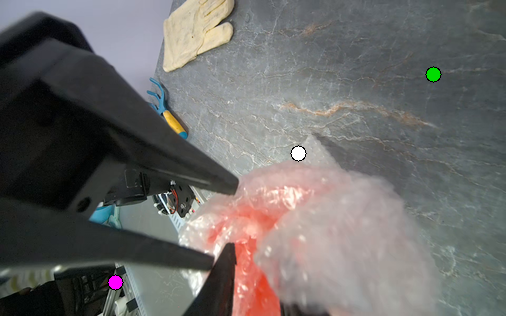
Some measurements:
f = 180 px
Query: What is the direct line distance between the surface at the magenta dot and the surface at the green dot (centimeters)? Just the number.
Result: 99.1
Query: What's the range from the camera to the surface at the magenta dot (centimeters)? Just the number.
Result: 65.6
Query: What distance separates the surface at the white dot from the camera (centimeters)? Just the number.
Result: 25.6
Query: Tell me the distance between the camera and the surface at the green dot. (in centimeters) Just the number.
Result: 17.5
